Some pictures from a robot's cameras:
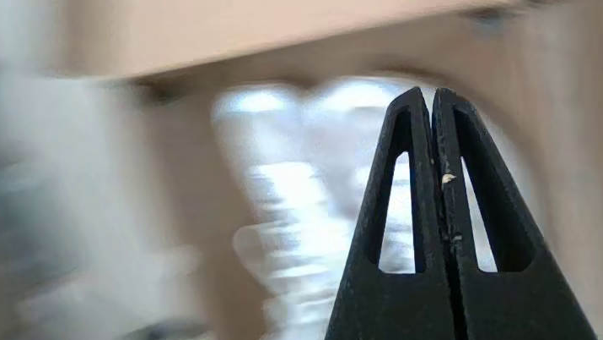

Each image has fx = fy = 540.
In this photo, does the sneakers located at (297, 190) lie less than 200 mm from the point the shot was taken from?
no

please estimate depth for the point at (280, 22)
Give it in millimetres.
268

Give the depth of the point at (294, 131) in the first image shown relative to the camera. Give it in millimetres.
364

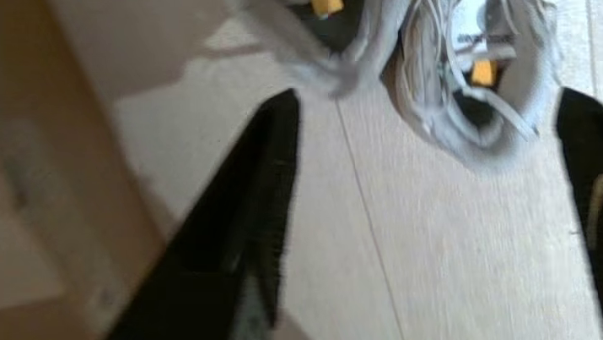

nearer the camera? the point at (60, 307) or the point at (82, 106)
point at (82, 106)

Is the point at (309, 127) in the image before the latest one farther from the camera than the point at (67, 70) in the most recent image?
no

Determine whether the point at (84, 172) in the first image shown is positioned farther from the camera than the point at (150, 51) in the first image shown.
yes

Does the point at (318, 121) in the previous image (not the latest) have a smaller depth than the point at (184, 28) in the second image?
yes

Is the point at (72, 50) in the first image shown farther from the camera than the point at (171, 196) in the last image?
no

